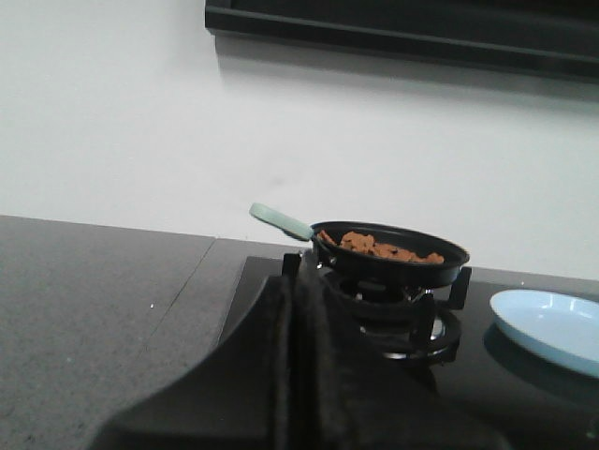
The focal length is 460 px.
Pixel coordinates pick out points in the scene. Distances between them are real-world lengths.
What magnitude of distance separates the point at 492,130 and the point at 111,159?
1.978 ft

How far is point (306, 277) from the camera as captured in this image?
0.126 metres

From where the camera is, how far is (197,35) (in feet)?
2.255

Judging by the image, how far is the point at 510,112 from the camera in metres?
0.725

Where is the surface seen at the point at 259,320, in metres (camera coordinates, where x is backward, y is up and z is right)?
(-0.098, -0.025, -0.009)

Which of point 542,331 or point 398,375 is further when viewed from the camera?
point 542,331

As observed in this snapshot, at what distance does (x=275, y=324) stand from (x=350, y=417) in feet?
0.123

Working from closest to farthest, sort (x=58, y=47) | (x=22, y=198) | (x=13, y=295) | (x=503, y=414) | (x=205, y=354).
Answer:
(x=503, y=414) < (x=205, y=354) < (x=13, y=295) < (x=58, y=47) < (x=22, y=198)

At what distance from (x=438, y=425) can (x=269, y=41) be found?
673 mm

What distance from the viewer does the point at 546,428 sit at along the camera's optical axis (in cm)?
33.4

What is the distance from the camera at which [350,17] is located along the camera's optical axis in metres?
0.642

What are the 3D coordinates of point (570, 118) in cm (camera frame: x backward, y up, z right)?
(-73.0, 13.5, 42.6)

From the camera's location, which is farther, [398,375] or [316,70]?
[316,70]

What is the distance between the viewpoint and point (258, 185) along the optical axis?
2.433 feet

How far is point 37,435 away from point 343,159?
0.553 metres

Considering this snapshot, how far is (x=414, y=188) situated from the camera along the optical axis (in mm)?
748

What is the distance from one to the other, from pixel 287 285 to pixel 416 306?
32.4 cm

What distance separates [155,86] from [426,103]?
418 millimetres

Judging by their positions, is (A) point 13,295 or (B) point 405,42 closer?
(A) point 13,295

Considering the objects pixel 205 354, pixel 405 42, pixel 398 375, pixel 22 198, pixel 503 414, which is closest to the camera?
pixel 398 375

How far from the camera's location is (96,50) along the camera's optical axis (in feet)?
2.260

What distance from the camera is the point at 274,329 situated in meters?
0.094

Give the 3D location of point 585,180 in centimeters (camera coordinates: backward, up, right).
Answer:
(-75.1, 3.9, 46.3)
